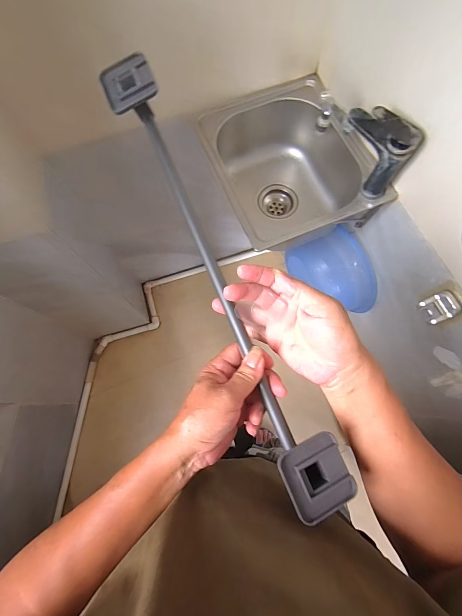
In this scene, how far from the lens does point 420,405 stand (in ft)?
3.051

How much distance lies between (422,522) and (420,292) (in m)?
0.528

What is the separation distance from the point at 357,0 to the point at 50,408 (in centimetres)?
138.4

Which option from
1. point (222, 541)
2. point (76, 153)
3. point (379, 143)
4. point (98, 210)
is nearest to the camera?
point (222, 541)

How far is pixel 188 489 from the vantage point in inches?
11.76

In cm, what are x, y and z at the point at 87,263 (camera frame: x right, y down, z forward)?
(-46.7, -14.5, 99.8)

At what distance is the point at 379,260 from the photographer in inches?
31.46

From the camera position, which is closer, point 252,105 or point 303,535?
point 303,535

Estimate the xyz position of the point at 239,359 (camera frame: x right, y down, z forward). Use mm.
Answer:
(9, 56, 337)

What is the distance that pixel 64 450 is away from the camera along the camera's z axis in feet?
4.086

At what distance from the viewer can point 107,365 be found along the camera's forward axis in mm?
1400

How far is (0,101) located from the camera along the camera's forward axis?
1.997ft

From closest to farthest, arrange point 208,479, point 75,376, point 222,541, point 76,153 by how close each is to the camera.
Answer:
point 222,541 → point 208,479 → point 76,153 → point 75,376

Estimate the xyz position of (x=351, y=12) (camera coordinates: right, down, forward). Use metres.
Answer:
(0.243, -0.595, 0.617)

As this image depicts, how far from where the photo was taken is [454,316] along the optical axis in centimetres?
62.4

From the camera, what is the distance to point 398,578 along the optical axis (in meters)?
0.231

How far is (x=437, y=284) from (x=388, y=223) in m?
0.179

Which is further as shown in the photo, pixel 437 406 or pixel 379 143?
pixel 437 406

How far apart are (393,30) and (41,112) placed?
2.422ft

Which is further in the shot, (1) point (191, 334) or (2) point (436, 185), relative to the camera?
(1) point (191, 334)

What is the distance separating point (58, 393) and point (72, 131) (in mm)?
900

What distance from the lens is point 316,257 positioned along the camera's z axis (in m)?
0.876

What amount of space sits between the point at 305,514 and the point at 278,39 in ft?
2.999
